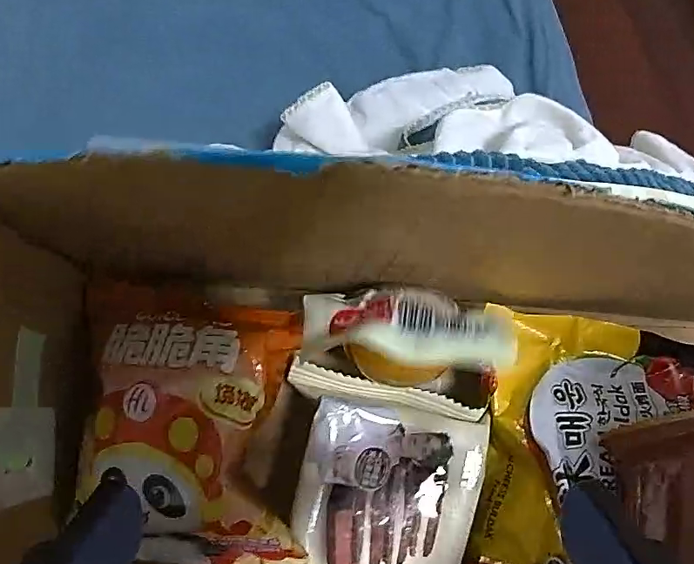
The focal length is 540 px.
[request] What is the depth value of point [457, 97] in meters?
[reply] 0.484 metres
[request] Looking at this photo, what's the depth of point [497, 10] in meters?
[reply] 0.638 metres
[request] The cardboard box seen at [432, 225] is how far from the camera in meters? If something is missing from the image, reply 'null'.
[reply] 0.120 metres
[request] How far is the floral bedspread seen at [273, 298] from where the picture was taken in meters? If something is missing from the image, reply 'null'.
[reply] null
